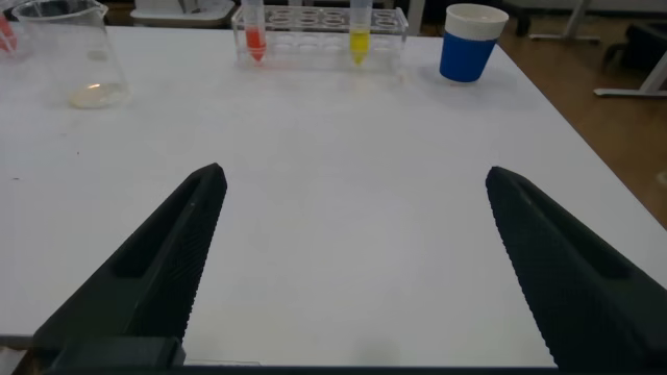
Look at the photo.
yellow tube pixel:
(359, 39)
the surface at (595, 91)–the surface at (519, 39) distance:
0.93 metres
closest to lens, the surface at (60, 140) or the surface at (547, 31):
the surface at (60, 140)
